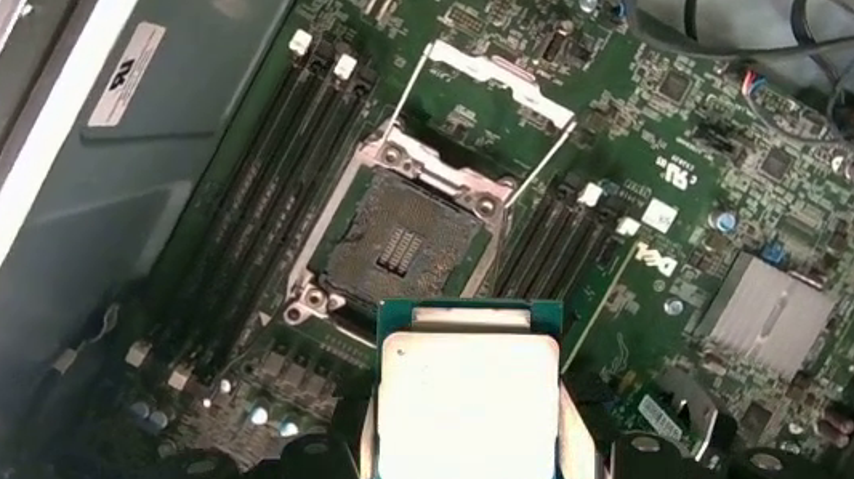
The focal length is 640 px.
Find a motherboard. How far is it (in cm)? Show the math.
Pixel: (457, 127)
Endpoints: (222, 144), (812, 454)
Size in pixels = sqrt((812 - 222)^2 + (454 - 144)^2) = 666 px
Real size ≈ 30.8 cm
Distance = focal length * real size / size in pixels = 640 * 30.8 / 666 = 29.6 cm
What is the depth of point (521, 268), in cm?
28.2
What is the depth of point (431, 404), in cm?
14.5
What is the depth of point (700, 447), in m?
0.22
